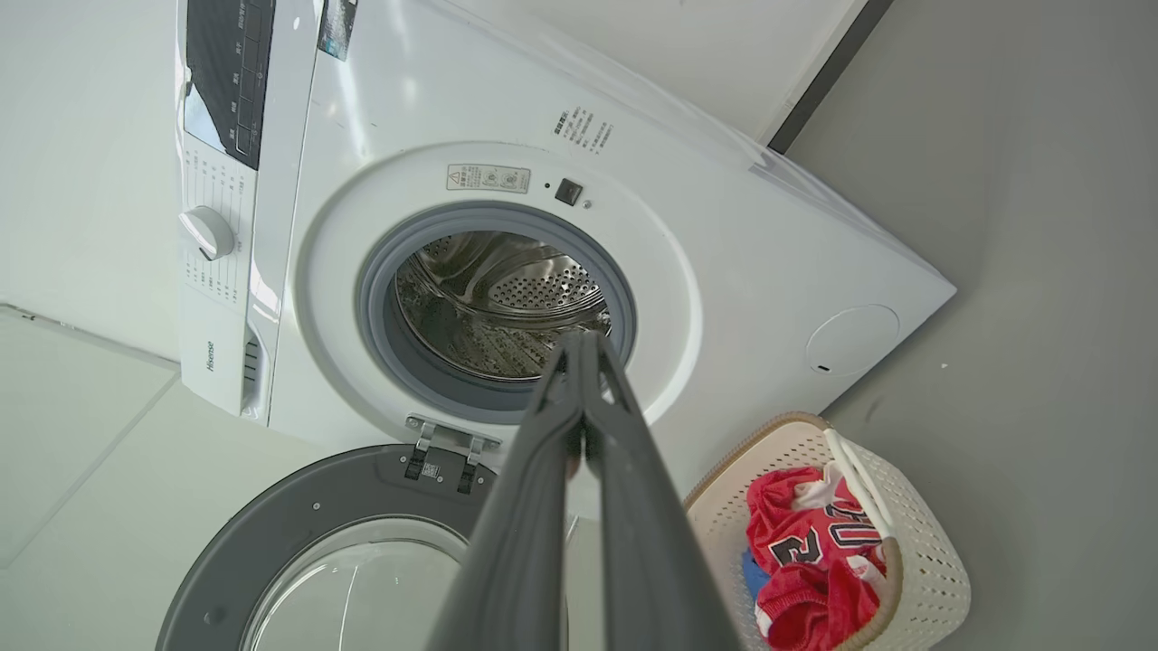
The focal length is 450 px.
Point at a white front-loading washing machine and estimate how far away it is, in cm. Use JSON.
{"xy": [464, 200], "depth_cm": 45.7}
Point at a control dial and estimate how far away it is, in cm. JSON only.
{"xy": [206, 227], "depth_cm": 45.3}
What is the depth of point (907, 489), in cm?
45.5
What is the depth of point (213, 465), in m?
1.11
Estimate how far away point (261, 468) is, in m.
1.15
